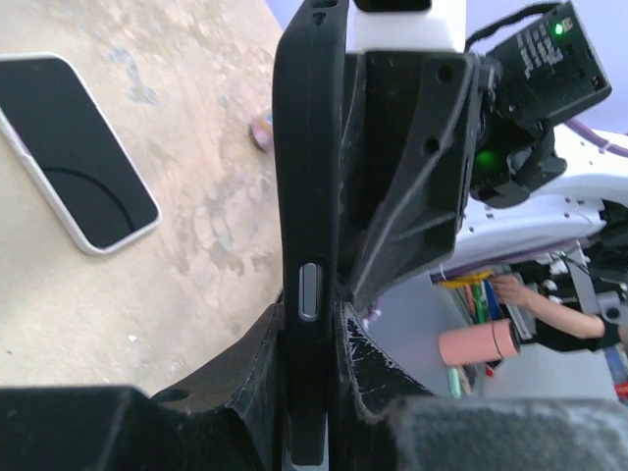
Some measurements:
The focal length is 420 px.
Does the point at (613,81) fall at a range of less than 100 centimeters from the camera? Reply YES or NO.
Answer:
YES
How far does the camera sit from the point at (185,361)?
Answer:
Approx. 35.6 centimeters
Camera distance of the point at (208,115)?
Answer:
Approx. 47.1 centimeters
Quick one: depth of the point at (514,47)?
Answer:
Approx. 24.4 centimeters
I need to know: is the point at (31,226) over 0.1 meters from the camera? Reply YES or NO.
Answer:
YES
